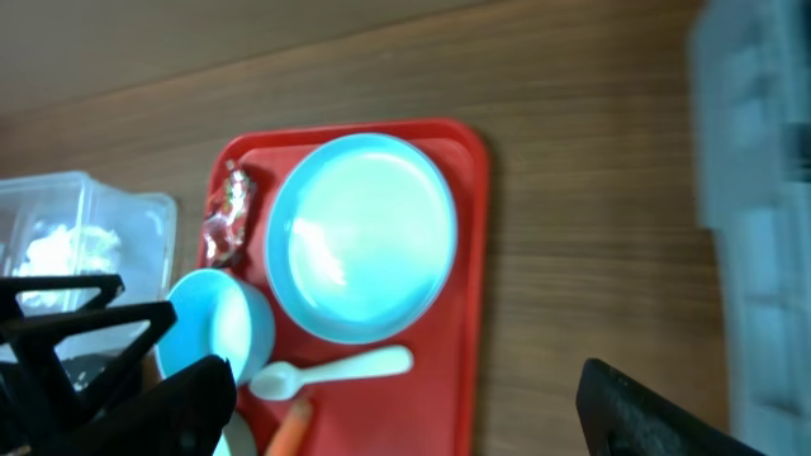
Which half of the frame is the better place to drop a tool that must not touch the red candy wrapper, right or left? Answer: Right
Laying a cloth over one half of the frame, right or left, which half leaves the red candy wrapper uncovered? Answer: Right
